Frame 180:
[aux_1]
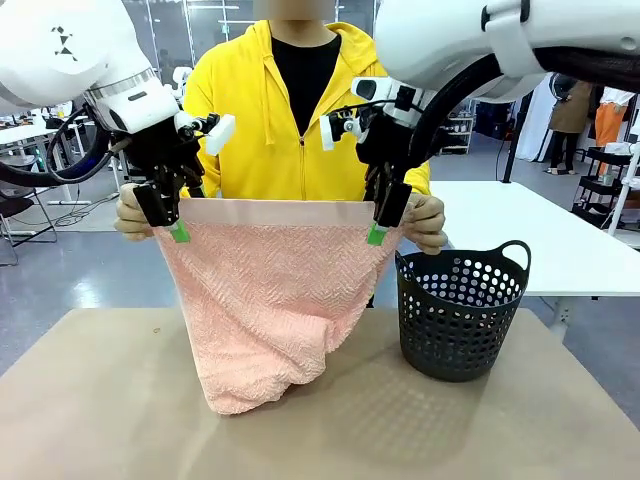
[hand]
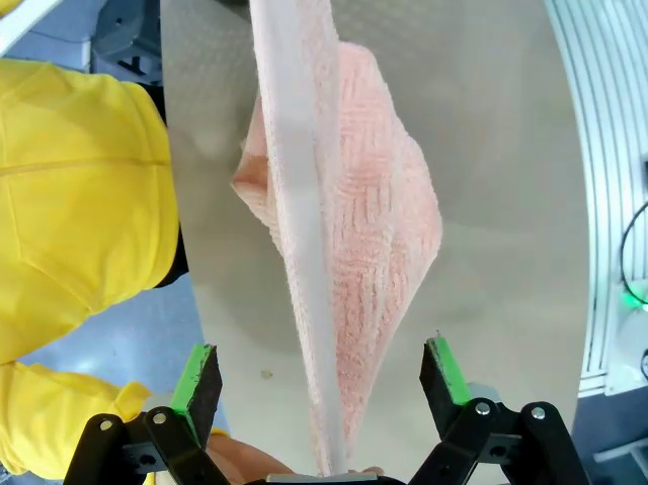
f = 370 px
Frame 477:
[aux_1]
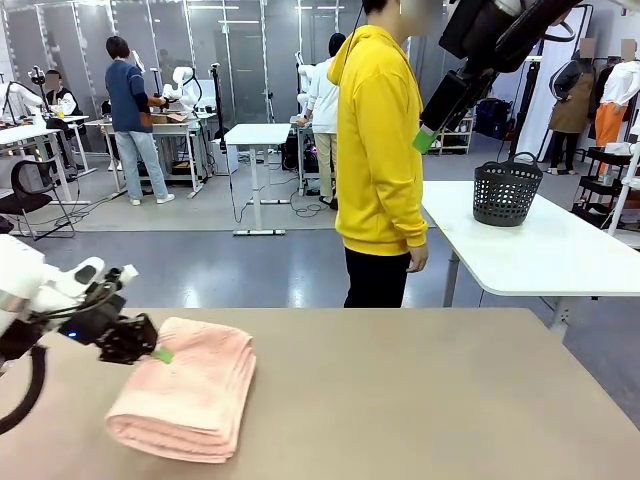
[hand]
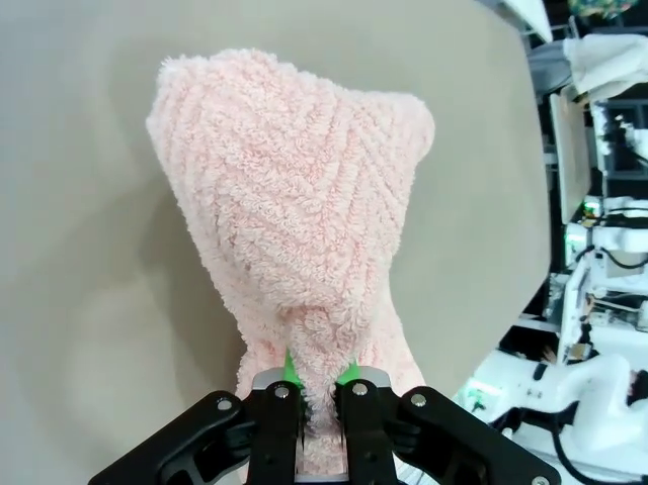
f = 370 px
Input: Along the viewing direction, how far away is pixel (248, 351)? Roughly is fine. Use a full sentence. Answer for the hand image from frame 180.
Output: By my estimate, pixel (248, 351) is 0.56 meters from the camera.
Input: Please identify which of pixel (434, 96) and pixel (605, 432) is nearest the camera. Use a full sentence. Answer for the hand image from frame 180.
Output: When pixel (434, 96) and pixel (605, 432) are compared by distance to the camera, the closer is pixel (434, 96).
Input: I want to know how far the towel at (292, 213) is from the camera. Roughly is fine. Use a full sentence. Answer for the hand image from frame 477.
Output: The range from the camera to the towel at (292, 213) is 0.12 meters.
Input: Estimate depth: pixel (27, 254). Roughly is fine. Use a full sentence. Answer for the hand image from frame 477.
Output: Looking through the camera, pixel (27, 254) is about 0.15 meters away.
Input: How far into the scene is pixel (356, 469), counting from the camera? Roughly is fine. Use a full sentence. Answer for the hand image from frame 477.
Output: Pixel (356, 469) is at a depth of 0.08 meters.
